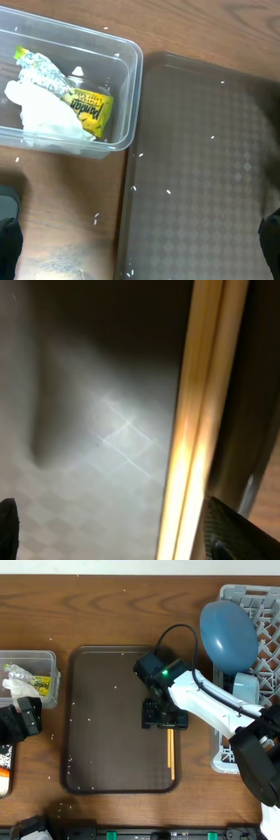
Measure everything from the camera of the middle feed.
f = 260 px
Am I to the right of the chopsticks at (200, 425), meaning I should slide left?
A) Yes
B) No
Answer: B
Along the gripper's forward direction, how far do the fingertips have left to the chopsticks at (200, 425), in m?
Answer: 0.010m.
